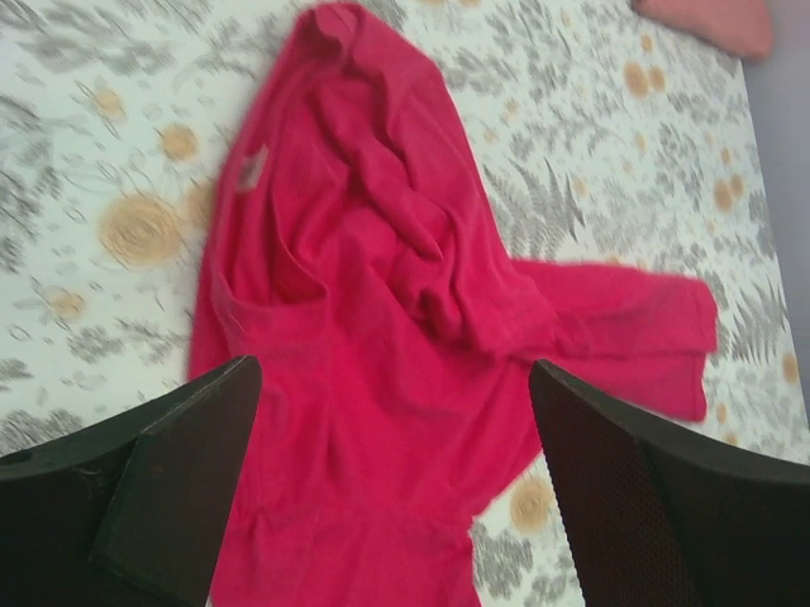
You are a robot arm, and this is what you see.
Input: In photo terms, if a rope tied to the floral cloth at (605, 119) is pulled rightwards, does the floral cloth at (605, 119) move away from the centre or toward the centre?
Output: Away from the centre
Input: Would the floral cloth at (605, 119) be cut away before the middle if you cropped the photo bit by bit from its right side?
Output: Yes
